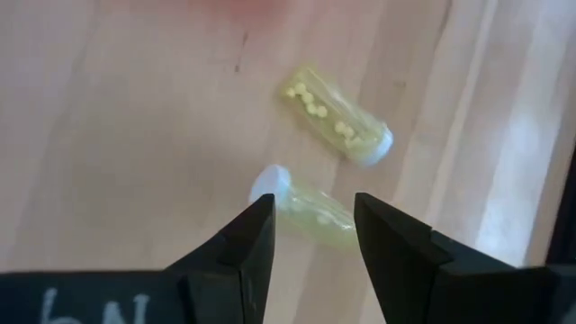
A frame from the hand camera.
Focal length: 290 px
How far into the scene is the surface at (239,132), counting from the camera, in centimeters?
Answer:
approx. 14.8 centimeters
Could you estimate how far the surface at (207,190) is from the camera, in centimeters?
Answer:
approx. 14.4 centimeters
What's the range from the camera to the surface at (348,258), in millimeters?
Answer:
approx. 179 millimeters
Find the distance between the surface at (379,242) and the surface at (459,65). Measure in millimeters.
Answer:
approx. 178 millimeters
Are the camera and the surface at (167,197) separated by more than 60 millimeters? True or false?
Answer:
true
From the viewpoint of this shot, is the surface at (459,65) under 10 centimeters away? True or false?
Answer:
false
